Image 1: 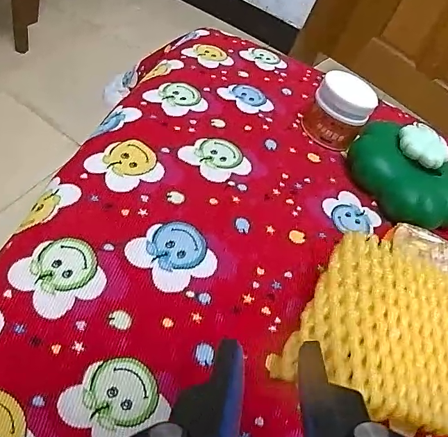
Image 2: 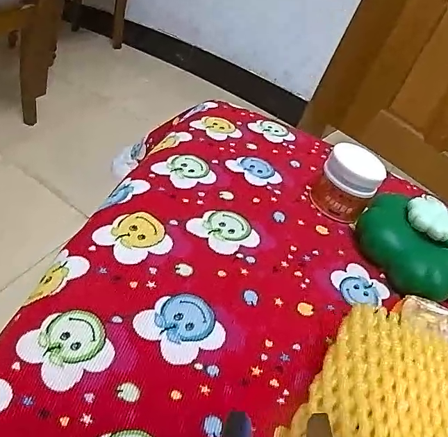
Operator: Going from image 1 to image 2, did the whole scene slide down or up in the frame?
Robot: down
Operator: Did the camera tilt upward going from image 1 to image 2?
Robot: yes
